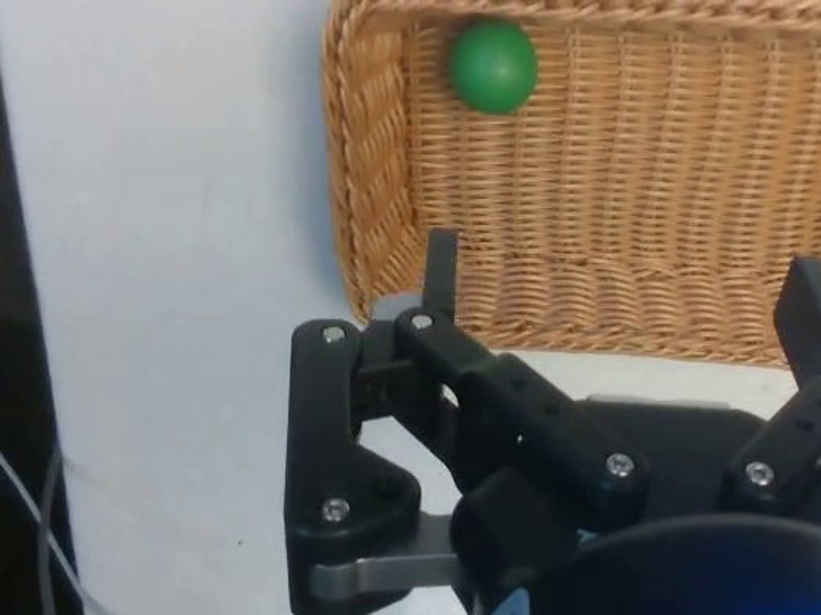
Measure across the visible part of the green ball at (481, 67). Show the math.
Real span ~ 4.1 cm
Edge pixels: (450, 67), (536, 67)
Span in the image = 536 - 450 = 86 px
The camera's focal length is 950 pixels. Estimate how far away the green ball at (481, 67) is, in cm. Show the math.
Distance = focal length * real span / span in the image = 950 * 4.1 / 86 = 45.3 cm
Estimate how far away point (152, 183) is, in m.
0.538
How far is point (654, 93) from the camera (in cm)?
48.9
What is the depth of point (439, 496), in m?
0.660
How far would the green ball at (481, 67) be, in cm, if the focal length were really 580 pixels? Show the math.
Distance = focal length * real span / span in the image = 580 * 4.1 / 86 = 27.7 cm
